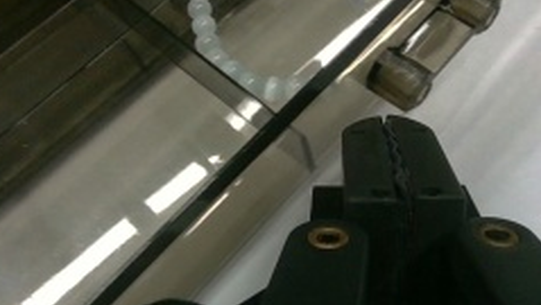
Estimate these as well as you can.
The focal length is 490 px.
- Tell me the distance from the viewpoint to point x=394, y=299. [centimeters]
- approx. 7.5 cm
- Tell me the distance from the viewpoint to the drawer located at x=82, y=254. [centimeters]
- approx. 15.1 cm
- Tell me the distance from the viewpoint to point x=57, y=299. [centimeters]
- approx. 14.6 cm
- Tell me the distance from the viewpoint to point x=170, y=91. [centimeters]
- approx. 17.1 cm
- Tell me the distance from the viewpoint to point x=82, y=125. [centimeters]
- approx. 16.7 cm
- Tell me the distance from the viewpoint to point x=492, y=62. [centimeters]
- approx. 14.5 cm
